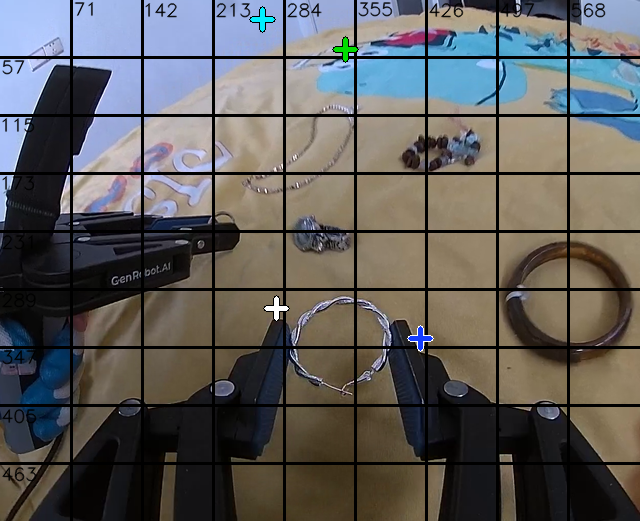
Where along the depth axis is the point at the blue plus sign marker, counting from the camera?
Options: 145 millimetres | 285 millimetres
145 millimetres
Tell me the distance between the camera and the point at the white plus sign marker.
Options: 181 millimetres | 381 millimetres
181 millimetres
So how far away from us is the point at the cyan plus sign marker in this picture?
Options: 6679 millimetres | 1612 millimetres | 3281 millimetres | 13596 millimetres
1612 millimetres
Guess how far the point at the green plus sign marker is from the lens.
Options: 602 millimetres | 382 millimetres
602 millimetres
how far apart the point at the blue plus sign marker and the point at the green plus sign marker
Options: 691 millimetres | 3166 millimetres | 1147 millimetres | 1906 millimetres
691 millimetres
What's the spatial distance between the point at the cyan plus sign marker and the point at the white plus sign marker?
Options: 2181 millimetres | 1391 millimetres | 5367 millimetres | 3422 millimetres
2181 millimetres
